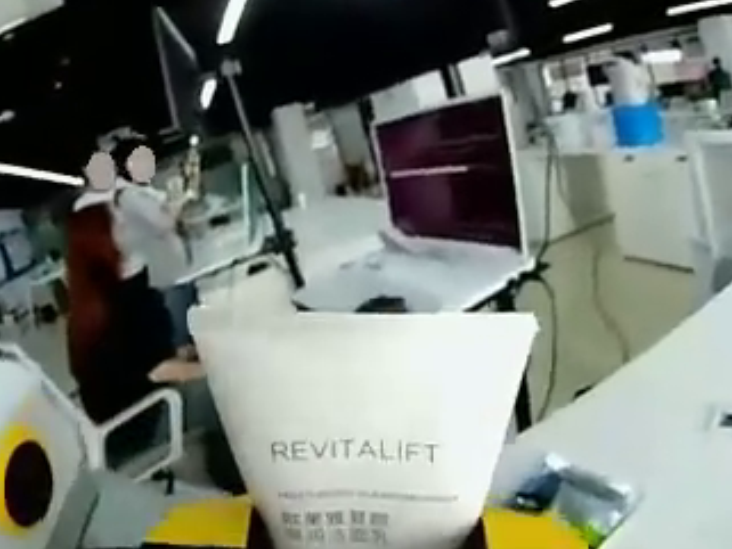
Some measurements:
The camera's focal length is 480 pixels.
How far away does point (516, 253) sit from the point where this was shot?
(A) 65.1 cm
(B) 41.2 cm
A
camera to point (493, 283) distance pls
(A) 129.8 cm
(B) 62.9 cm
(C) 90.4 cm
B
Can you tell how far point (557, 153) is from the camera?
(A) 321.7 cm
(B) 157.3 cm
A
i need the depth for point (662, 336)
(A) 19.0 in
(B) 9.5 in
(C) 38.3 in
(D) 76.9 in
D
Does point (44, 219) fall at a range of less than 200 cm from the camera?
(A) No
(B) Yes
A
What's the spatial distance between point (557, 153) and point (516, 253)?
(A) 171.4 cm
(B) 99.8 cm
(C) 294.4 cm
C
